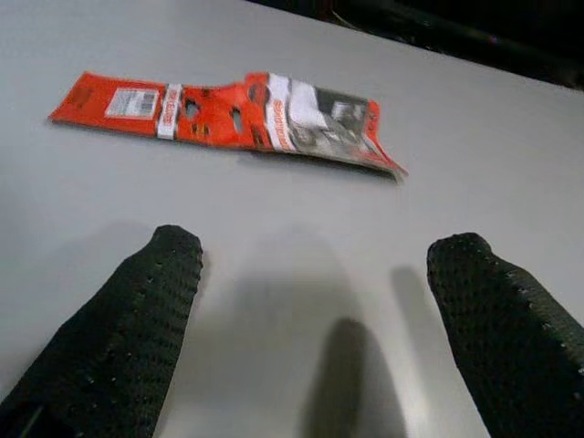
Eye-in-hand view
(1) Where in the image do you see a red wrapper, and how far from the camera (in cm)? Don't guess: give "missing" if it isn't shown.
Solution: 228,118, 16.1 cm
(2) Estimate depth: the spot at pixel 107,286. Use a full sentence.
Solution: The z-distance from the camera to the spot at pixel 107,286 is 7.1 cm.
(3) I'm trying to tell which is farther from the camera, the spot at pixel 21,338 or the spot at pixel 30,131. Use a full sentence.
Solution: Between the spot at pixel 21,338 and the spot at pixel 30,131, the greater distance from the camera belongs to the spot at pixel 30,131.
